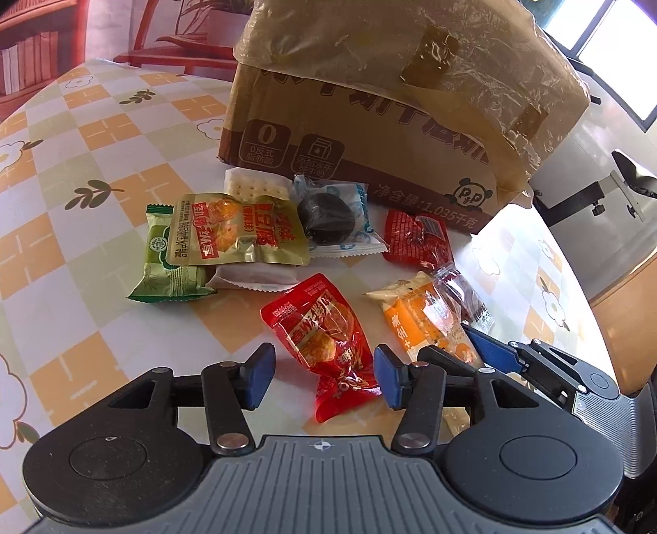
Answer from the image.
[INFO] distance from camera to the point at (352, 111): 20 centimeters
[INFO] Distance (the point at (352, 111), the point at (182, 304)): 18 centimeters
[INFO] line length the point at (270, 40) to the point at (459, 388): 22 centimeters
